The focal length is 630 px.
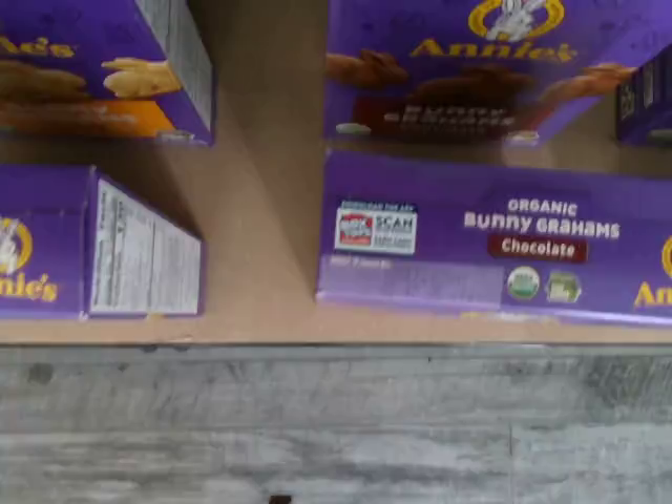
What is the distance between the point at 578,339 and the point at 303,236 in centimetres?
18.5

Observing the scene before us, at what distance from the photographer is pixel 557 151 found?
404mm

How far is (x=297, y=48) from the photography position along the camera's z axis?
0.402 m

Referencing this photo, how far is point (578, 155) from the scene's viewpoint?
405 millimetres

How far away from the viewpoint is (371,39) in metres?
0.259

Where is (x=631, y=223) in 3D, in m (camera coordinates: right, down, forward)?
(0.089, -0.013, 0.198)

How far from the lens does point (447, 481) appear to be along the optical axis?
0.457 meters

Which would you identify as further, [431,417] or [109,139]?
[431,417]

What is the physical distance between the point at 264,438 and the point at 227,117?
22.4cm

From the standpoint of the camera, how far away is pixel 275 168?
39.6 centimetres

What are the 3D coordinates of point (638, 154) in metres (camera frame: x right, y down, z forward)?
(0.188, -0.069, 0.407)

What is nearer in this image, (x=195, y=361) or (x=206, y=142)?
(x=206, y=142)

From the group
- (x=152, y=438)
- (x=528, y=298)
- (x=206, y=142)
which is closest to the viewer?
(x=528, y=298)

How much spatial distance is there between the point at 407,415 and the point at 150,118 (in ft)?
0.881

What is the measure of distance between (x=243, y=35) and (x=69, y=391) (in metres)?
0.272

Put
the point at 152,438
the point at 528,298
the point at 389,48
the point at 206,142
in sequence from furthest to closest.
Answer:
the point at 152,438, the point at 206,142, the point at 389,48, the point at 528,298

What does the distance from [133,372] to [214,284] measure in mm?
113

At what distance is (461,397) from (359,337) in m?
0.113

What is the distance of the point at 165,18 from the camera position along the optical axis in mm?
266

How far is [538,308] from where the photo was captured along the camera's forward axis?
196 mm

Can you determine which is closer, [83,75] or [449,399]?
[83,75]

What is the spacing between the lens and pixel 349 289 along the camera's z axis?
194 millimetres

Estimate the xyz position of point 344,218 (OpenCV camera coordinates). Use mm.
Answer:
(0, -14, 195)
